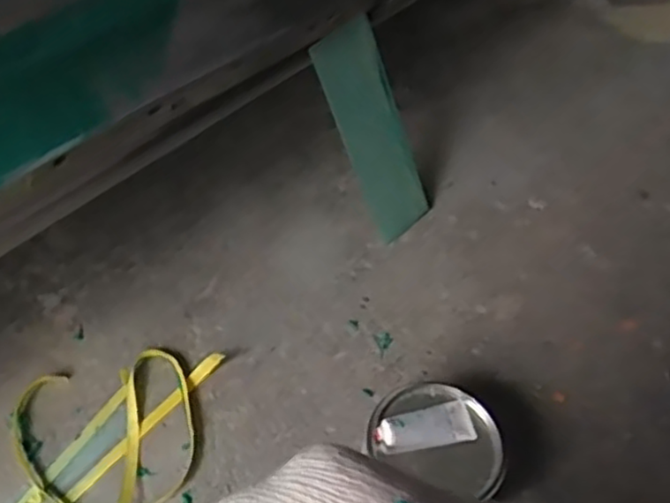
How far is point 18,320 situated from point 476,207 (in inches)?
26.35

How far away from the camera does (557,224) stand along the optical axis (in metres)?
1.041

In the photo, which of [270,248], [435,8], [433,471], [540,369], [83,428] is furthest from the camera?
[435,8]

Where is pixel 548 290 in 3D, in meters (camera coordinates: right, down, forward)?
(0.288, 0.055, 0.995)

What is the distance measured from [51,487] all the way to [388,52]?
0.857m

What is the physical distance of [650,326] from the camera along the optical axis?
0.959 metres

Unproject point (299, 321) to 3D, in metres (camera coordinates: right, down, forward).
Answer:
(-0.049, 0.095, 0.943)

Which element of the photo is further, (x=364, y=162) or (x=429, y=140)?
(x=429, y=140)

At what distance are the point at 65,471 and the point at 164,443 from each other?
0.120 meters

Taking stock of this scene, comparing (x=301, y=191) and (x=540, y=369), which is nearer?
(x=540, y=369)

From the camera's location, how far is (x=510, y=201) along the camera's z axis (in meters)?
1.077

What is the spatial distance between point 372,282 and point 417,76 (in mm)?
429

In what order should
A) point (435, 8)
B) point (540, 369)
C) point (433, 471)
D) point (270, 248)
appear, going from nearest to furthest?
point (433, 471) < point (540, 369) < point (270, 248) < point (435, 8)

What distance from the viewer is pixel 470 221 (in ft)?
3.455

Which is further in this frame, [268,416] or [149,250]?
[149,250]

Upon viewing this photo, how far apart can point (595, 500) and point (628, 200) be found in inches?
18.45

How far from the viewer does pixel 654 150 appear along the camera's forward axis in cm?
119.4

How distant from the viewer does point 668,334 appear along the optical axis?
3.132ft

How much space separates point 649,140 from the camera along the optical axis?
117.7cm

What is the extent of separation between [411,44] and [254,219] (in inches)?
17.15

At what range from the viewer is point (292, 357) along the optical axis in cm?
89.8

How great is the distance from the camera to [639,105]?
1130 mm

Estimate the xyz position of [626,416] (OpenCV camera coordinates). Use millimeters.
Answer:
(357, 205, 905)
